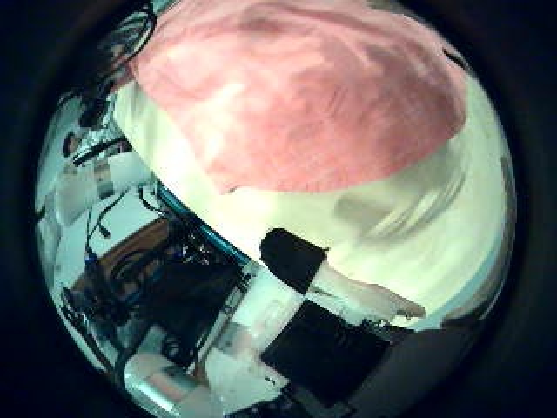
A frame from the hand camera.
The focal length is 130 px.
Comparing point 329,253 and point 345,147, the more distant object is point 329,253.
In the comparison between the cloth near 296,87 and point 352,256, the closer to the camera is the cloth near 296,87.
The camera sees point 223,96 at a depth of 100 mm.
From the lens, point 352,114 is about 71 mm away.
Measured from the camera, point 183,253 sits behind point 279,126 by 408 mm.
